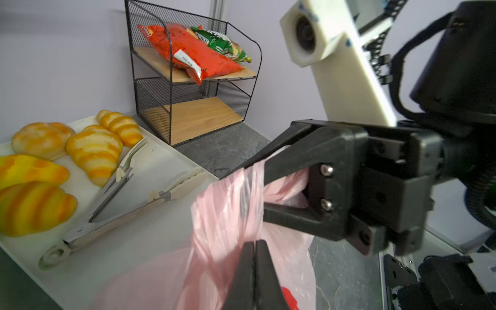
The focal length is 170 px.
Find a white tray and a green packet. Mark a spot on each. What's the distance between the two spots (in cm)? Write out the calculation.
White tray: pixel (155, 234), depth ≈ 28.9 cm
Green packet: pixel (217, 41), depth ≈ 45.6 cm
Gap in the image plane ≈ 40.5 cm
Depth gap = 45.6 - 28.9 = 16.7 cm
Distance = sqrt(gap in the image plane^2 + depth gap^2) = sqrt(40.5^2 + 16.7^2) = 43.8 cm
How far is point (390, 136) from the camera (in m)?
0.097
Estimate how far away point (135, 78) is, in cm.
43.8
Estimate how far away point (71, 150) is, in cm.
31.8
